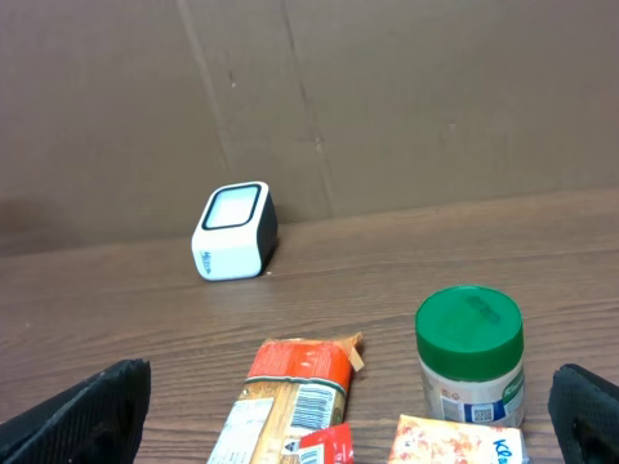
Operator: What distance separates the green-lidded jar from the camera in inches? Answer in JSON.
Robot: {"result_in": 10.3}
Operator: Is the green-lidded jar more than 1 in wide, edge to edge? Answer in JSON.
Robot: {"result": true}
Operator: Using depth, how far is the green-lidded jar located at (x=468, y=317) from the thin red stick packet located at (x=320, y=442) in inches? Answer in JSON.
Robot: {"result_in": 4.7}
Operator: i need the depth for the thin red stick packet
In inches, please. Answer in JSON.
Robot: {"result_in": 10.1}
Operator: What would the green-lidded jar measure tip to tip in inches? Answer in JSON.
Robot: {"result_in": 3.4}
